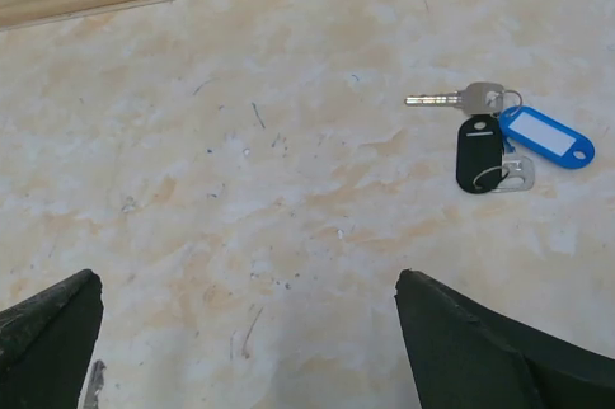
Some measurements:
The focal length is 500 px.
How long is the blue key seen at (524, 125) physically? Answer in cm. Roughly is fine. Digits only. 5
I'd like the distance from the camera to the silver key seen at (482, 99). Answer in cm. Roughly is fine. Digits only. 28
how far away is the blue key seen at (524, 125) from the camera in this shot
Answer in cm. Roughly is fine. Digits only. 26
